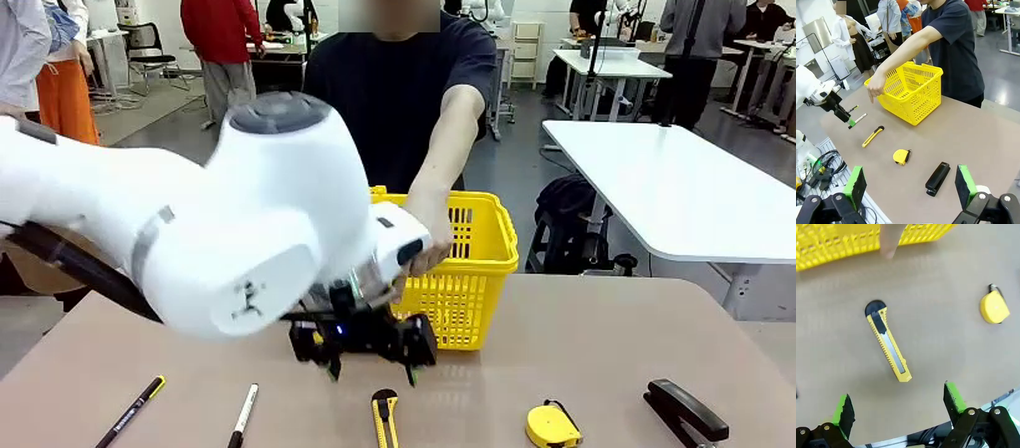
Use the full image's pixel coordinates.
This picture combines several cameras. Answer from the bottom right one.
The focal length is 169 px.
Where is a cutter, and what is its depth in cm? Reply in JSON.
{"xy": [887, 343], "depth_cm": 27.6}
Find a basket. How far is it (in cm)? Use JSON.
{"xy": [828, 245], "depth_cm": 19.9}
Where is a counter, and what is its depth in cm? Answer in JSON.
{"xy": [945, 350], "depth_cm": 28.9}
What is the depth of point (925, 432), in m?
0.43
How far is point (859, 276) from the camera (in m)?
0.28
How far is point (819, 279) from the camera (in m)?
0.27
